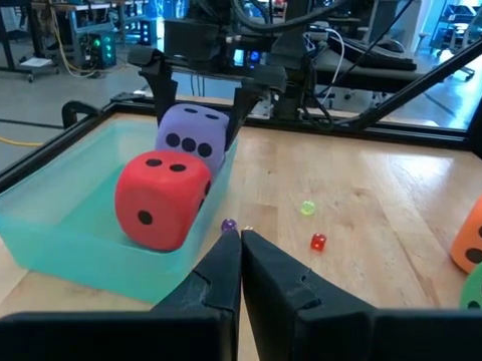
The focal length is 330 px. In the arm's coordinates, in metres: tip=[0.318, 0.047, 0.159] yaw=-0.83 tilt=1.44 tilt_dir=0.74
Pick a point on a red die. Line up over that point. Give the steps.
Red die: pixel (161, 197)
Going straight down, the gripper lands: below the picture
Gap right in the picture ≈ -0.051 m
Gap up in the picture ≈ 0.170 m
Picture right, in the arm's axes = (cos(yaw), sin(yaw)) = (cos(-0.83), sin(-0.83)) = (0.675, -0.738)
Picture up, in the arm's axes = (-sin(yaw), cos(yaw)) = (0.738, 0.675)
Move = gap right · picture right + gap up · picture up = -0.051 · (0.675, -0.738) + 0.170 · (0.738, 0.675) = (0.091, 0.152) m
Goal = tip + move = (0.318, 0.047) + (0.091, 0.152) = (0.409, 0.199) m
Length of the move = √(0.091² + 0.152²) = 0.177 m
Lined up before the move (within 0.02 m)? 0.177 ≥ 0.02, so no
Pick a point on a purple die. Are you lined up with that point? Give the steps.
Purple die: pixel (195, 134)
Going straight down, the gripper lands: below the picture
Gap right in the picture ≈ -0.024 m
Gap up in the picture ≈ 0.248 m
Picture right, in the arm's axes = (cos(yaw), sin(yaw)) = (cos(-0.83), sin(-0.83)) = (0.675, -0.738)
Picture up, in the arm's axes = (-sin(yaw), cos(yaw)) = (0.738, 0.675)
Move = gap right · picture right + gap up · picture up = -0.024 · (0.675, -0.738) + 0.248 · (0.738, 0.675) = (0.167, 0.185) m
Goal = tip + move = (0.318, 0.047) + (0.167, 0.185) = (0.485, 0.232) m
Length of the move = √(0.167² + 0.185²) = 0.249 m
Lined up (within 0.02 m)? 0.249 ≥ 0.02, so no
